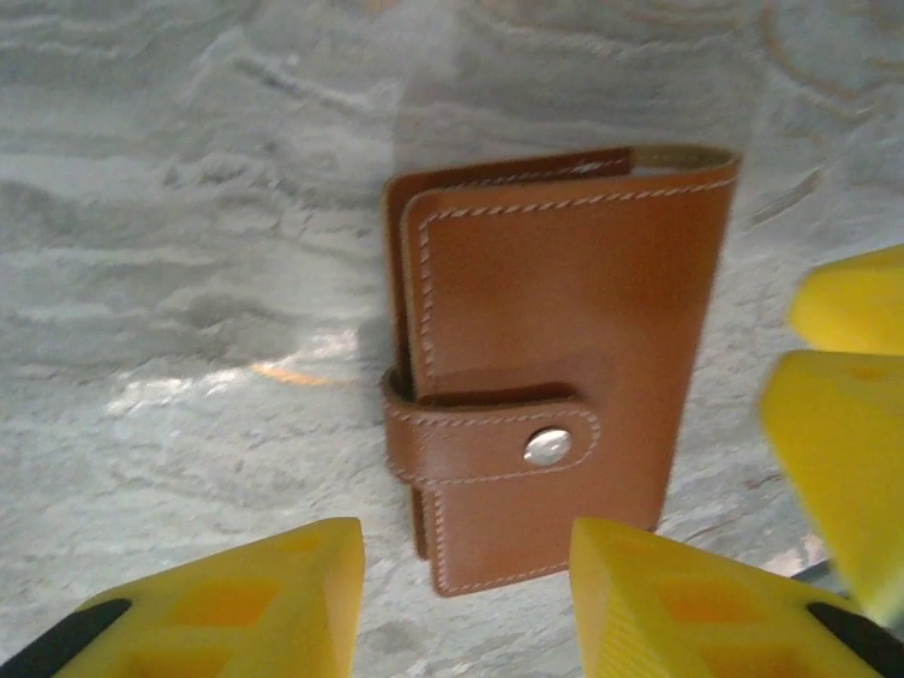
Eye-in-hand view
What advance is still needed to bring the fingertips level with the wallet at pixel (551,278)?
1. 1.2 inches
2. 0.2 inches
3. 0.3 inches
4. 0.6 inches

1.

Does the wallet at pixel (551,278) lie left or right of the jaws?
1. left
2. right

2.

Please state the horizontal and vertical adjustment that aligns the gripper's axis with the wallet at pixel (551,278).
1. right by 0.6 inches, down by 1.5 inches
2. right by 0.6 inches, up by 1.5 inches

2.

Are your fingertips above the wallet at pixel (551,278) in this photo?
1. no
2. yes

1.

